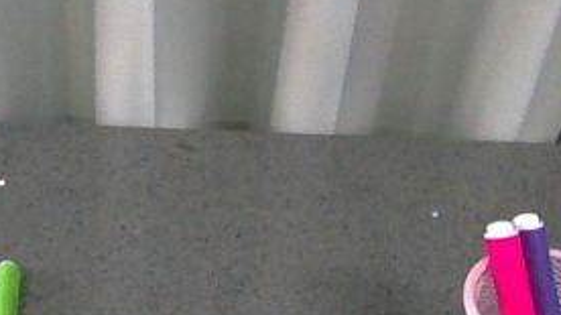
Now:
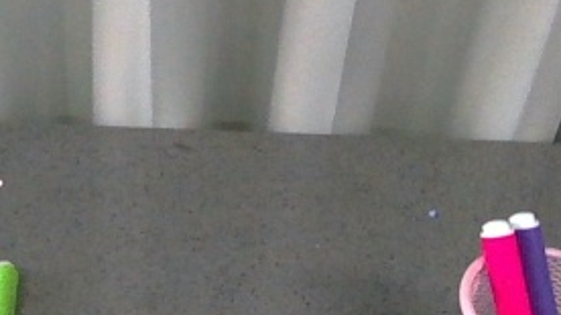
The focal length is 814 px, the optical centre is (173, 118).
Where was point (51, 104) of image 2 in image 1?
[53, 104]
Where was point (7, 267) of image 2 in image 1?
[9, 266]
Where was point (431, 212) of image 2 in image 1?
[434, 213]
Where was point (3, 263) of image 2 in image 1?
[5, 262]
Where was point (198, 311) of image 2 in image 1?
[200, 312]
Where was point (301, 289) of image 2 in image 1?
[304, 290]
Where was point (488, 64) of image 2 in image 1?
[491, 64]
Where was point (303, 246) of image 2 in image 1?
[306, 247]
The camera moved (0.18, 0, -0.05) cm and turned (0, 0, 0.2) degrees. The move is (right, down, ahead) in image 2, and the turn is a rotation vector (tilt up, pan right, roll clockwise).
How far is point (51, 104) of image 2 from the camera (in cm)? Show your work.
Same point in image 1: (53, 104)
Lens distortion: small
Without the rotation = (53, 104) rotated by (0, 0, -0.2) degrees = (53, 104)
Disparity in x = 53 - 51 = 2 px, too small to triangulate
Depth ~ 70.8 cm
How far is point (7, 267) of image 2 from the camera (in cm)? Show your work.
Same point in image 1: (9, 266)
Lens distortion: small
Without the rotation = (9, 266) rotated by (0, 0, -0.2) degrees = (10, 267)
Disparity in x = 10 - 7 = 3 px, too small to triangulate
Depth ~ 49.1 cm
